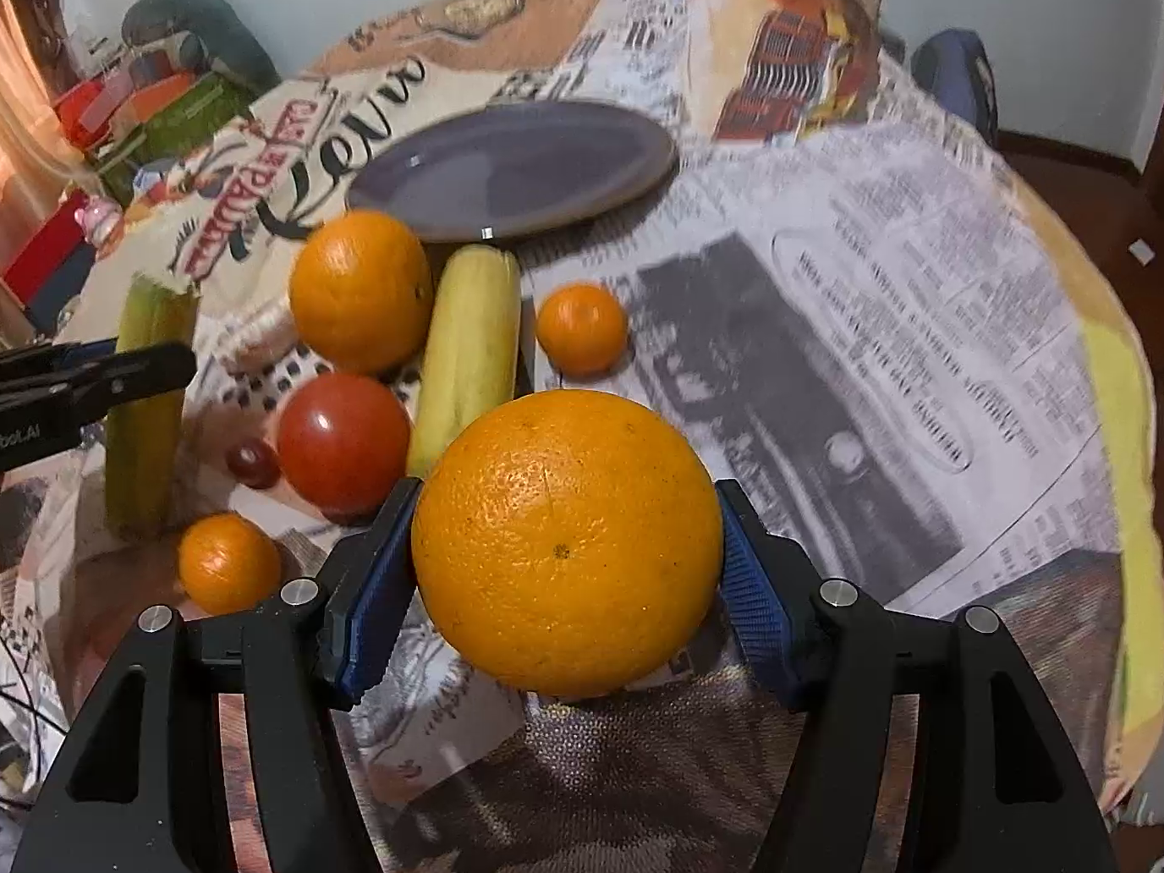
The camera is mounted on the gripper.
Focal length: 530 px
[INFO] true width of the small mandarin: 33 mm.
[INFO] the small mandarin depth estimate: 186 mm.
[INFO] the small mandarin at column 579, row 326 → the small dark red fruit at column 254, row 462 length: 139 mm.
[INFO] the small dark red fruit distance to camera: 180 mm.
